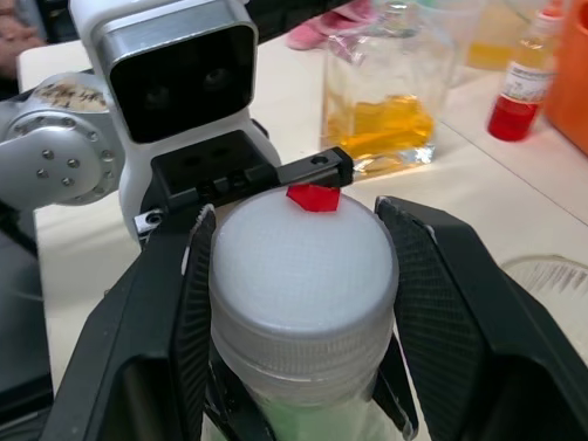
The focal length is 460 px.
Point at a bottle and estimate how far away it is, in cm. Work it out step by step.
Position in the image: (530, 73)
Edges: (513, 53), (554, 68)
Apparent size = √((554 − 513)² + (68 − 53)²) = 44 px
True size ≈ 3.6 cm
Distance = focal length × true size / apparent size = 460 × 3.6 / 44 = 37.6 cm
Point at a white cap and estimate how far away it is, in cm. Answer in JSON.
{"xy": [303, 287], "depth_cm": 8.2}
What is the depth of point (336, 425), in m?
0.100
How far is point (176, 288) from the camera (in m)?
0.067
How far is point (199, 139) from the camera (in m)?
0.150
